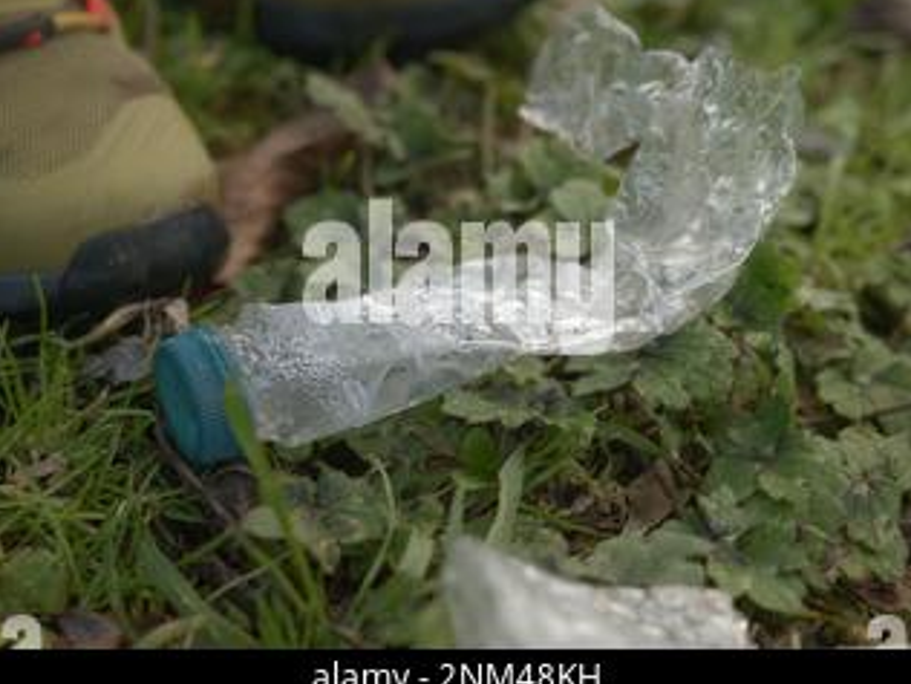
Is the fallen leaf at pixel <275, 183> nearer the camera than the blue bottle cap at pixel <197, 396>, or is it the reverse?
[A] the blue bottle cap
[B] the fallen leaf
A

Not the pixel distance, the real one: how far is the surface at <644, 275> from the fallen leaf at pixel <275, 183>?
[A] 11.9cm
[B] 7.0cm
A

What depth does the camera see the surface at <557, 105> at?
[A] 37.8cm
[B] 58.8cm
B

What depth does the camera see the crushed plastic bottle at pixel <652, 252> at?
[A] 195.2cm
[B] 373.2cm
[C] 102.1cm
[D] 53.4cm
D

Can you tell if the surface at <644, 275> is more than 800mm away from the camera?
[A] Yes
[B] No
B

